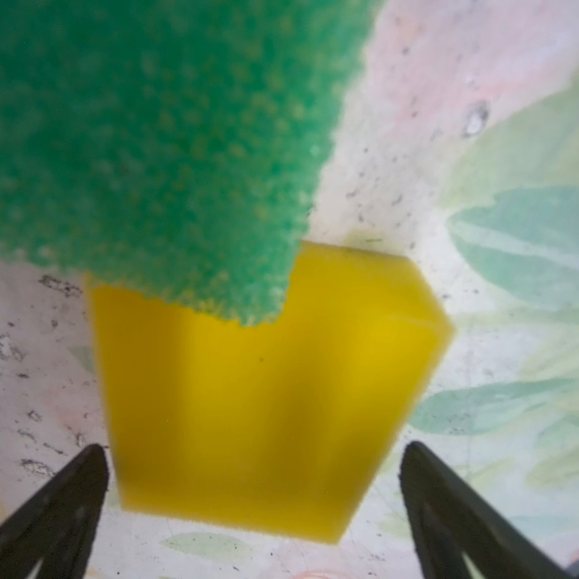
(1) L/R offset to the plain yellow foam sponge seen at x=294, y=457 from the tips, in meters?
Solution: My estimate is 0.010 meters right.
